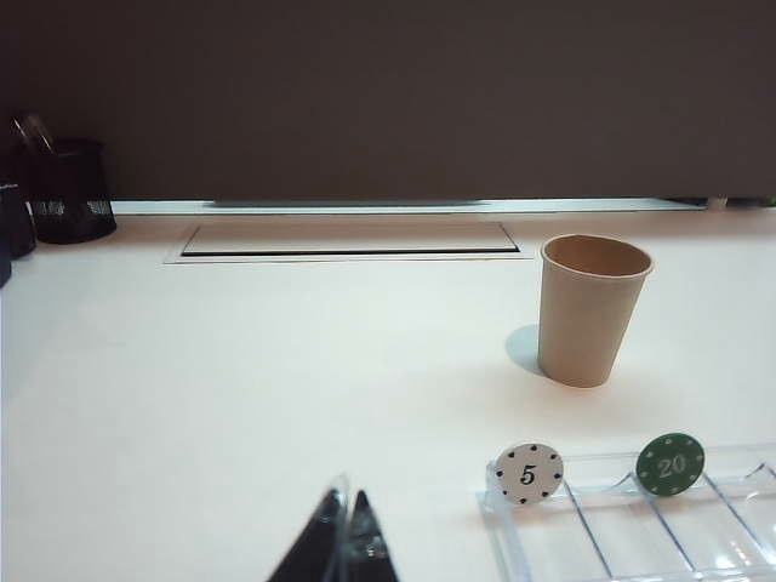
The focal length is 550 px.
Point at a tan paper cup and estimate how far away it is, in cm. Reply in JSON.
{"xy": [589, 309], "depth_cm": 36.2}
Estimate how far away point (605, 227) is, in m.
0.699
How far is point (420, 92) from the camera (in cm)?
65.1
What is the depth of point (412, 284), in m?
0.542
